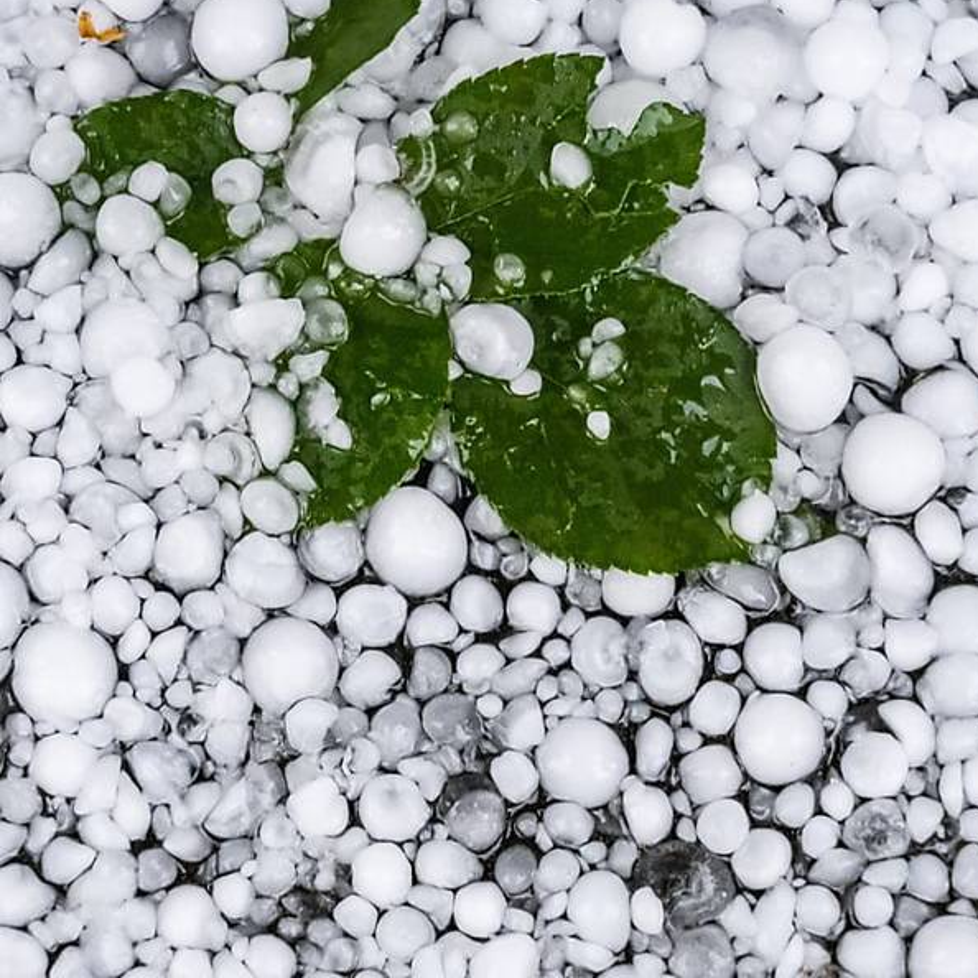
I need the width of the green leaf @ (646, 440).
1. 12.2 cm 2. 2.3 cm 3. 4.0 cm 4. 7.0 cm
3
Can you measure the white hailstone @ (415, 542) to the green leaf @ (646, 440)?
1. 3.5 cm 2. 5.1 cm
1
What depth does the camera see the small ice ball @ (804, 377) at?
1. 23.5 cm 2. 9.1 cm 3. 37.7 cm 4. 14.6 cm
3
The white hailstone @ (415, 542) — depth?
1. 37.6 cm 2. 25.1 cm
1
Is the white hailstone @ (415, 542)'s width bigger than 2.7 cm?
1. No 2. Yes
1
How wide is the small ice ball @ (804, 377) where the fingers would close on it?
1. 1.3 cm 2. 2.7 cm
1
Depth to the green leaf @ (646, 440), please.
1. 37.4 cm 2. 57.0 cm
1
